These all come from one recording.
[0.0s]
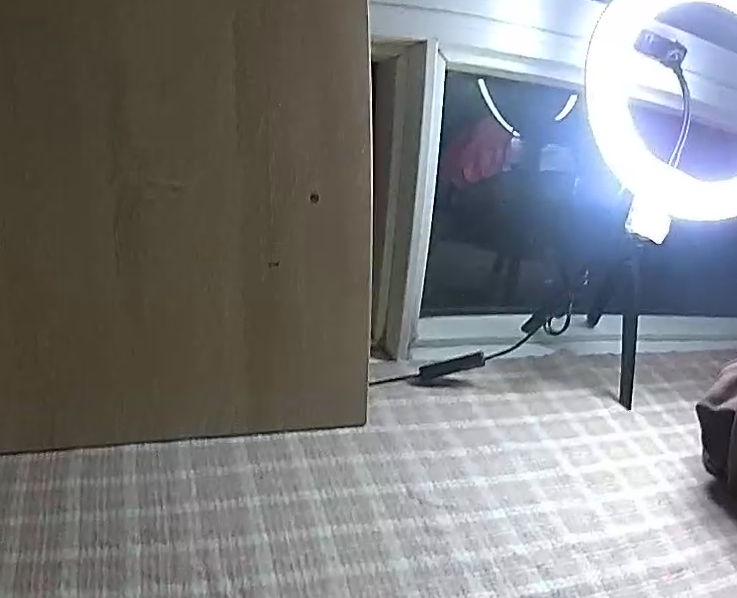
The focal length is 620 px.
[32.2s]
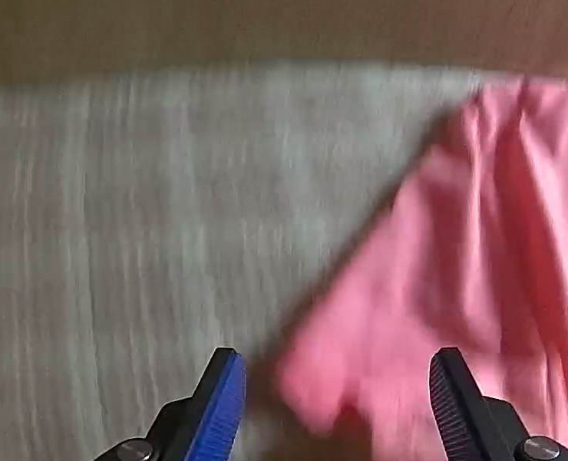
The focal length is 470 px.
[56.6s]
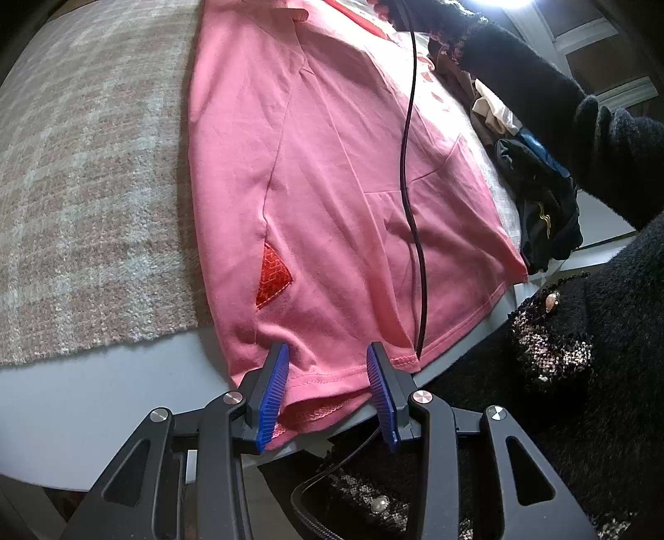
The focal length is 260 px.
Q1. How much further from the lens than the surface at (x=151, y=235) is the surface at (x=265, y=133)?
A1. 1.5in farther.

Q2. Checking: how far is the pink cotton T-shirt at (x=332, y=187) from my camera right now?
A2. It's about 6.0in away.

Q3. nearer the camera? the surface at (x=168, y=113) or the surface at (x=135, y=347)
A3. The surface at (x=135, y=347) is nearer.

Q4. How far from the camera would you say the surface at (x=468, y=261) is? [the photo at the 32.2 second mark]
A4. Close to 6.8in.

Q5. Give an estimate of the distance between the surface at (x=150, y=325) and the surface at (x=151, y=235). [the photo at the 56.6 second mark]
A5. Roughly 1.7in.

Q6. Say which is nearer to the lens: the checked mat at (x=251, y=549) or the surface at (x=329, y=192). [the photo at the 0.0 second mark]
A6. The nearer one is the checked mat at (x=251, y=549).

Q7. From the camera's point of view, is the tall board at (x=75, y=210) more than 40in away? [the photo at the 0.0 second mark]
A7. no

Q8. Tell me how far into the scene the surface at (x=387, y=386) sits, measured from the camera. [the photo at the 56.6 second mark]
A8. 3.4in or so.

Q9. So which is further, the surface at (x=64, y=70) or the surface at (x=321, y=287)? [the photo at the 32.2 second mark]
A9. The surface at (x=64, y=70) is further.

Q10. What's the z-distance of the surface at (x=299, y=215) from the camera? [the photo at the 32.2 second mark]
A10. Roughly 7.1in from the viewpoint.

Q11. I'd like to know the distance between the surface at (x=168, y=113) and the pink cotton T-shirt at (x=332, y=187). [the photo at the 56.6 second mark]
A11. It's about 4.8in.

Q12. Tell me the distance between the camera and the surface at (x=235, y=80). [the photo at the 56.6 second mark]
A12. The surface at (x=235, y=80) sits about 5.2in away.

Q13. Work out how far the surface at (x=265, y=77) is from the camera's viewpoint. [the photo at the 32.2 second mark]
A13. Depth: 8.2in.

